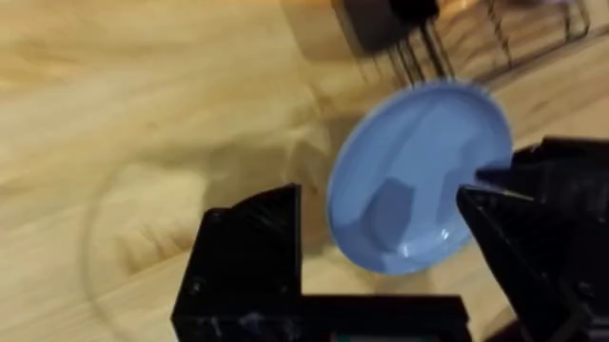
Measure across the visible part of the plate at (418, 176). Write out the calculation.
Actual size ≈ 17.3 cm
Edge pixels: (364, 267), (464, 84)
Apparent size = √((464 - 364)² + (267 - 84)²) = 209 px
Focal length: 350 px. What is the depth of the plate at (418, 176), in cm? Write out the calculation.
Depth = focal length × actual size / apparent size = 350 × 17.3 / 209 = 29.0 cm
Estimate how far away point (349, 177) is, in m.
0.275
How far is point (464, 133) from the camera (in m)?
0.295
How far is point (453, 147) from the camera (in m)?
0.300
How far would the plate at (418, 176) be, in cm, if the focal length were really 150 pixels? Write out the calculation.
Depth = focal length × actual size / apparent size = 150 × 17.3 / 209 = 12.4 cm
